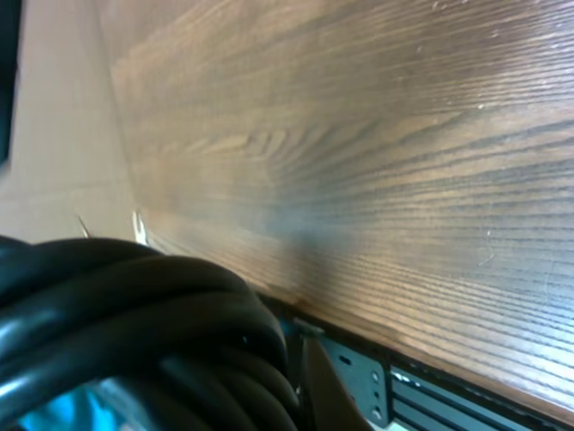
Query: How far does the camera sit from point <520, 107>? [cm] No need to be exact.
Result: 22
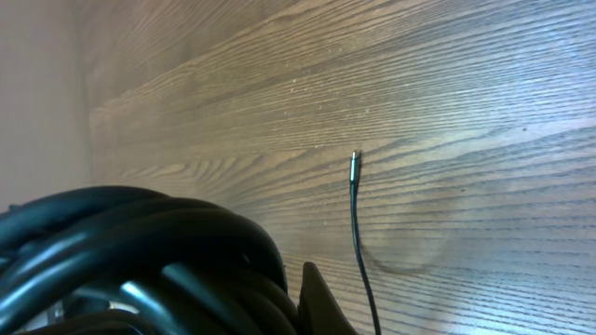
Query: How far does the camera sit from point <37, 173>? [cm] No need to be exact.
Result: 72
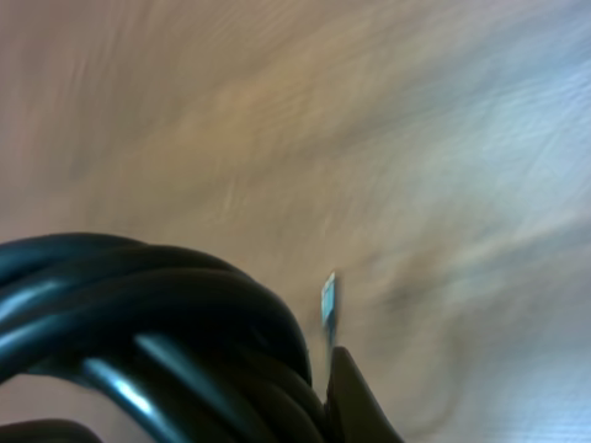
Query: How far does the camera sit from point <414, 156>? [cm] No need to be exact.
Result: 25
